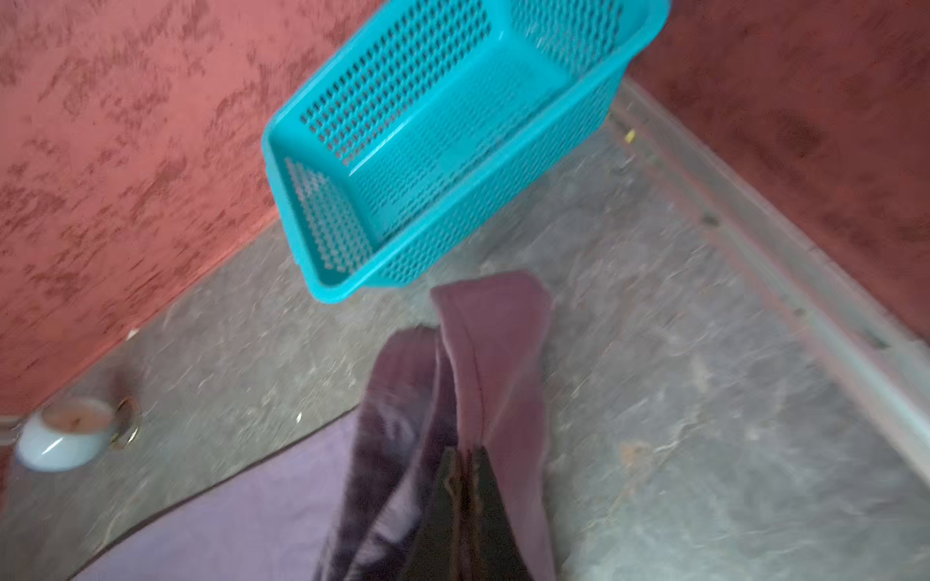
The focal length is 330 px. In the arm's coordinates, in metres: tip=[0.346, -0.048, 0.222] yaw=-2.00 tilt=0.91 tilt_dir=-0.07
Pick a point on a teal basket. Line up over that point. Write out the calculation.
Teal basket: at (463, 91)
Spot straight below the gripper: (558, 433)
Gap right in the picture ≈ -0.076 m
Gap up in the picture ≈ 0.379 m
Picture right, in the arm's axes = (cos(yaw), sin(yaw)) = (cos(-2.00), sin(-2.00)) = (-0.416, -0.909)
Picture up, in the arm's axes = (-sin(yaw), cos(yaw)) = (0.909, -0.416)
Move = gap right × picture right + gap up × picture up = -0.076 × (-0.416, -0.909) + 0.379 × (0.909, -0.416) = (0.376, -0.089) m
Target = tip + move = (0.346, -0.048) + (0.376, -0.089) = (0.722, -0.137) m
Length of the move = √(0.376² + (-0.089)²) = 0.386 m
Already lined up (within 0.02 m)? 0.386 ≥ 0.02, so no
